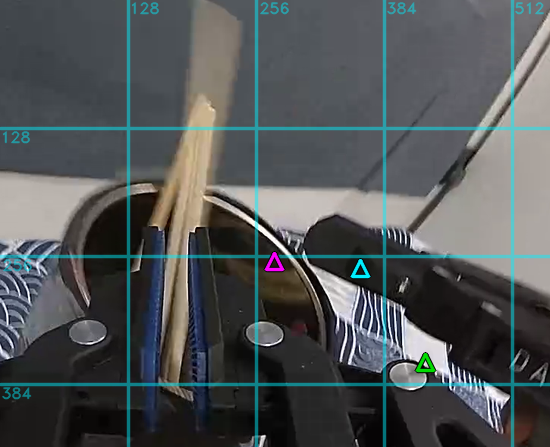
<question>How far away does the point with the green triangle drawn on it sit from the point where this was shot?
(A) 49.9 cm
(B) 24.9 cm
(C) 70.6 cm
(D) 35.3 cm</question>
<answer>A</answer>
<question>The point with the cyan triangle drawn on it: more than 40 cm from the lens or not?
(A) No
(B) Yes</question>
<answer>A</answer>
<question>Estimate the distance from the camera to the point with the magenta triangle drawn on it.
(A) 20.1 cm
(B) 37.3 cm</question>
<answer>A</answer>
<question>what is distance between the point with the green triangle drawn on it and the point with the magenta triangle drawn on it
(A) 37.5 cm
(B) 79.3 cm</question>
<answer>A</answer>
